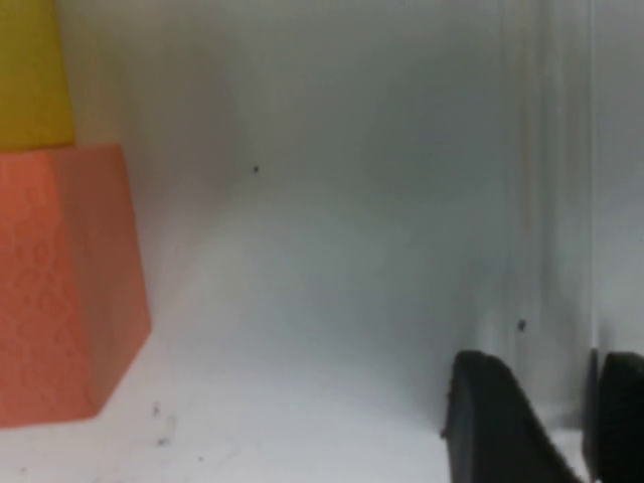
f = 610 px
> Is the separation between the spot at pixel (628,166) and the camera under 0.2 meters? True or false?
True
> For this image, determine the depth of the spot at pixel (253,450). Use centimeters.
11.5 centimeters
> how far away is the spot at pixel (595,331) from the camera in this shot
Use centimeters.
11.6 centimeters
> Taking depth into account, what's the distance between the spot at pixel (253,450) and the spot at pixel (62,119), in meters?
0.068 meters
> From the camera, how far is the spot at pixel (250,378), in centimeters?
11.4 centimeters
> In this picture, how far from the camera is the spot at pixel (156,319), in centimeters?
11.1 centimeters
